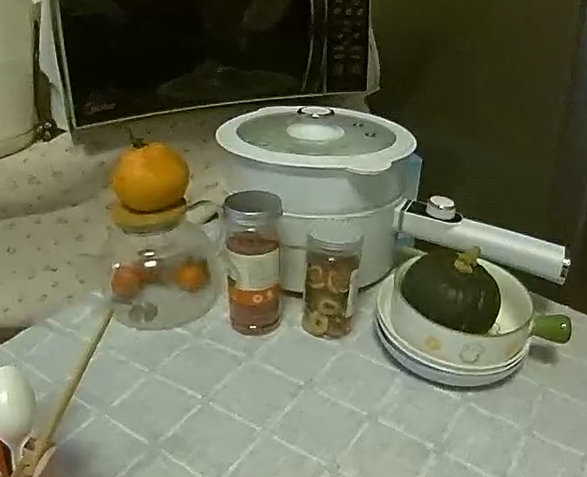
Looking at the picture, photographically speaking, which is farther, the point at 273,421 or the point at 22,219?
the point at 22,219

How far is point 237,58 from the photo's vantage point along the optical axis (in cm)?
73.7

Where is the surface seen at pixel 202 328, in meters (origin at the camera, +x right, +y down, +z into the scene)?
(-0.102, 0.100, 0.592)

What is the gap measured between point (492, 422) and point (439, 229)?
0.23 m

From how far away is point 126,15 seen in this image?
645 millimetres

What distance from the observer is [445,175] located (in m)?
0.98

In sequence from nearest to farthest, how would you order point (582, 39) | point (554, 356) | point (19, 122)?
point (554, 356), point (582, 39), point (19, 122)

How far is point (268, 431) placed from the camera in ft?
1.51

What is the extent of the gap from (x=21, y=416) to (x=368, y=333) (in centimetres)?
38.8

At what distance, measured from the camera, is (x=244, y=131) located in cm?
64.8

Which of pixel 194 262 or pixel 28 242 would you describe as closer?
pixel 194 262

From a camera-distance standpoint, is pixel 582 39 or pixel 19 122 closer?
pixel 582 39

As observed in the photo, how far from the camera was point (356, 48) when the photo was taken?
0.80m

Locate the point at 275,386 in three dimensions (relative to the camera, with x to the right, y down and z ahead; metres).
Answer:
(-0.017, 0.144, 0.514)

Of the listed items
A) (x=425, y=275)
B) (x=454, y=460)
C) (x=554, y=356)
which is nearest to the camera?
(x=454, y=460)

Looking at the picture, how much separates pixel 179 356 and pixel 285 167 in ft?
0.74

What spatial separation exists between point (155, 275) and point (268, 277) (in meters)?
0.13

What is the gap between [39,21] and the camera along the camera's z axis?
0.71 meters

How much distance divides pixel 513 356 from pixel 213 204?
509 mm

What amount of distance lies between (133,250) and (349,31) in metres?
0.47

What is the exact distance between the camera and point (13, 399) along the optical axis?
308 millimetres

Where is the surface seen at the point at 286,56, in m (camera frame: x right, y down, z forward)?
(-0.006, -0.270, 0.765)

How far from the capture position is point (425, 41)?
942 millimetres
